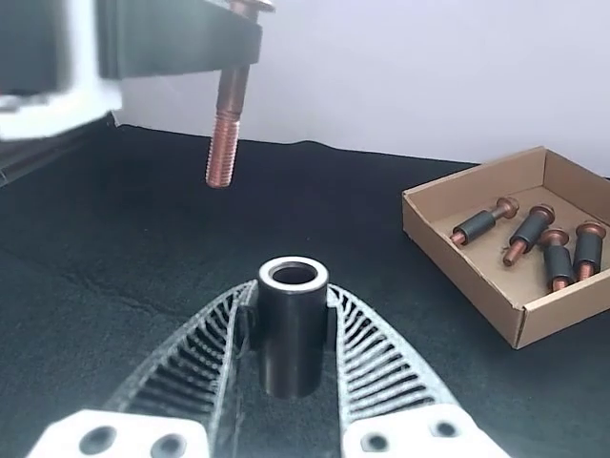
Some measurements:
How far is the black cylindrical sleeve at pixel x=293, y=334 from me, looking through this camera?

Its depth is about 120 mm.

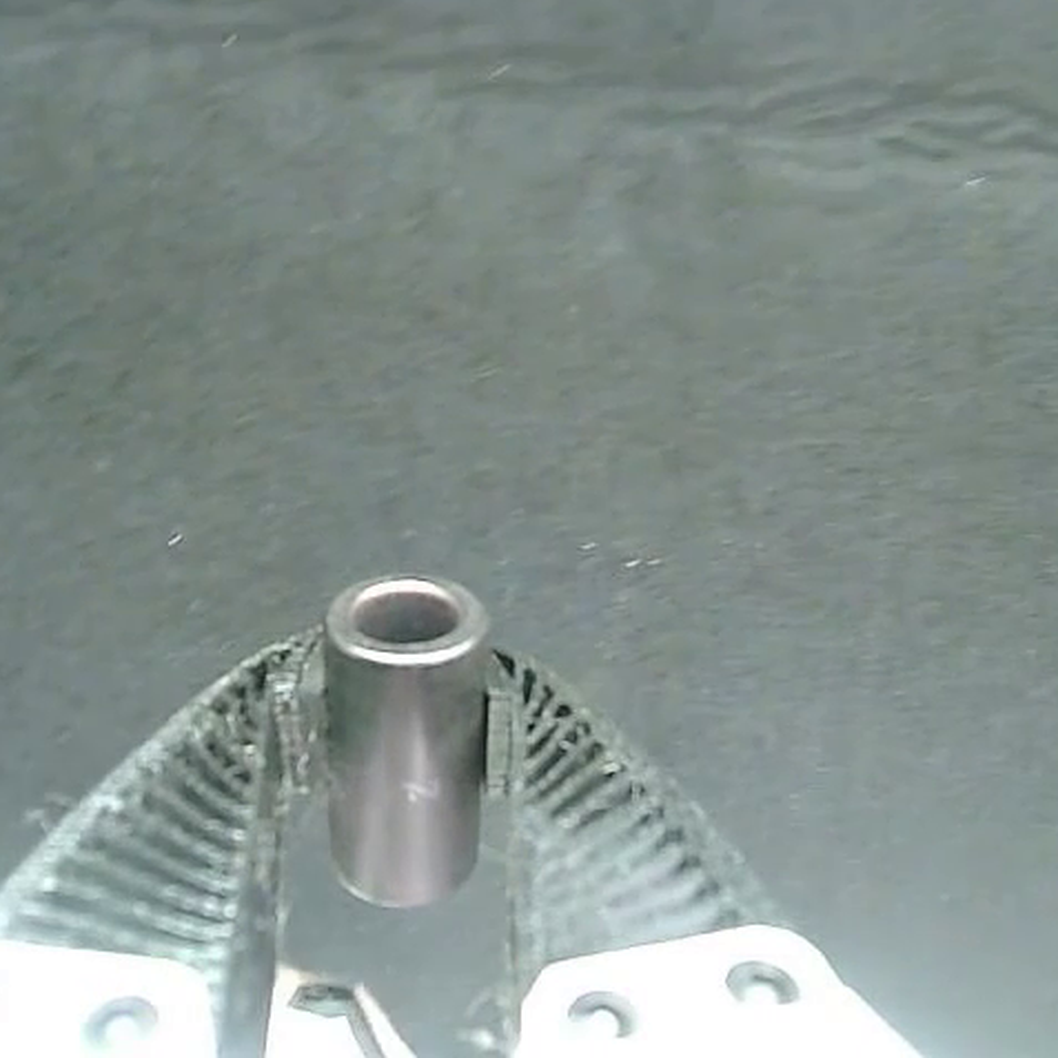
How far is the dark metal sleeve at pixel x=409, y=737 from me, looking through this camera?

Its depth is about 118 mm.

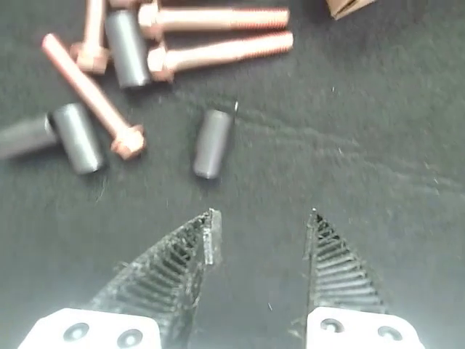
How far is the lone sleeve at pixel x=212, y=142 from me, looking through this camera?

Its depth is about 191 mm.

